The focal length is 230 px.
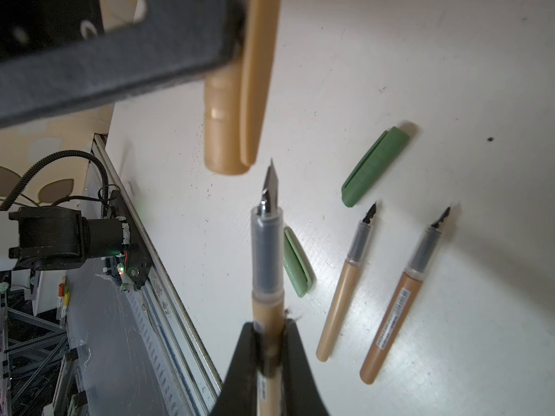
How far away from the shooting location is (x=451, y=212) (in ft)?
0.477

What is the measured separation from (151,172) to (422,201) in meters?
0.387

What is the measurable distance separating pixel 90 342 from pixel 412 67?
79.5 cm

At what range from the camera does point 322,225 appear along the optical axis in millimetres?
196

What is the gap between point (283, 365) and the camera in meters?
0.074

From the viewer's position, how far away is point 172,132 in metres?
0.344

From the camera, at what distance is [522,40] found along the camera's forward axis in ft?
0.415

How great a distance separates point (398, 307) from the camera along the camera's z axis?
0.503ft

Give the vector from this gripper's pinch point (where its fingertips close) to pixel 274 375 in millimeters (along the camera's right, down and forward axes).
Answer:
(4, 9, -9)

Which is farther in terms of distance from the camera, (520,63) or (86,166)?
(86,166)

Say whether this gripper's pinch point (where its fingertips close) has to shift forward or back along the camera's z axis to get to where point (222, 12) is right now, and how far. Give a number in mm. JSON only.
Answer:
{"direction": "back", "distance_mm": 56}

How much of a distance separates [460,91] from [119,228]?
0.479 m

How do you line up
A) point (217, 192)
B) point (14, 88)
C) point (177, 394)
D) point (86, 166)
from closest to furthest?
point (14, 88)
point (217, 192)
point (177, 394)
point (86, 166)

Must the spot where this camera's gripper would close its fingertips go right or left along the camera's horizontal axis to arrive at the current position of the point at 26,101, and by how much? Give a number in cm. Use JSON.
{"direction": "left", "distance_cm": 4.8}

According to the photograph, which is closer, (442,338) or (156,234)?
(442,338)

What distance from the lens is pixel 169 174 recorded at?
34.9 cm

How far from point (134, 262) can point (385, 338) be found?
0.394 meters

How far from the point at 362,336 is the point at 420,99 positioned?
0.160 metres

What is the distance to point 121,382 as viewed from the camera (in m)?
0.443

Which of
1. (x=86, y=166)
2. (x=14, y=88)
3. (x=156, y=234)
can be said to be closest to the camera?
(x=14, y=88)

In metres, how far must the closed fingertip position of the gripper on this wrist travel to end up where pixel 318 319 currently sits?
0.117

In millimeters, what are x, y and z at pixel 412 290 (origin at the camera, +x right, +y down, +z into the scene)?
(83, 48, 149)

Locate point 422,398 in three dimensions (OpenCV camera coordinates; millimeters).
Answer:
(92, 114, 155)

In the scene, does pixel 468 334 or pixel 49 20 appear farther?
pixel 468 334

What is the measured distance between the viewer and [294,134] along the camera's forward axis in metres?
0.213

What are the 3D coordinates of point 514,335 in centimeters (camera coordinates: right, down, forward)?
(12.5, 6.3, 13.0)

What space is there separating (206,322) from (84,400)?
0.581m
